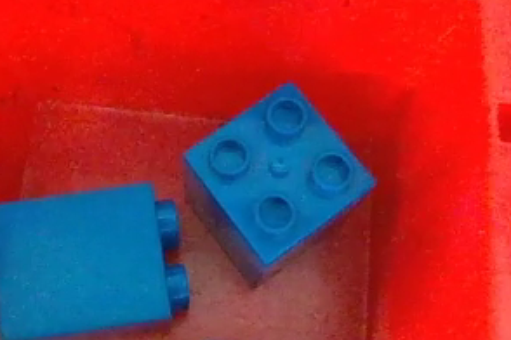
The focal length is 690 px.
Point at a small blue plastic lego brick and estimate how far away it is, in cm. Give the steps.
Pixel: (77, 257)
Opposite edges: (76, 194), (96, 330)
Apparent span = √((96 − 76)² + (330 − 194)²) = 137 px
Physical span ≈ 3.1 cm
Depth = focal length × physical span ÷ apparent span = 690 × 3.1 ÷ 137 = 15.6 cm
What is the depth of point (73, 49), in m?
0.159
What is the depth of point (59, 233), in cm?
15.4
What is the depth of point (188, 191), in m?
0.179
